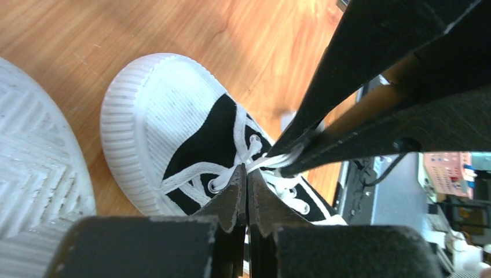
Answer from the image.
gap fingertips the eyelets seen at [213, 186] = 2.4 cm.
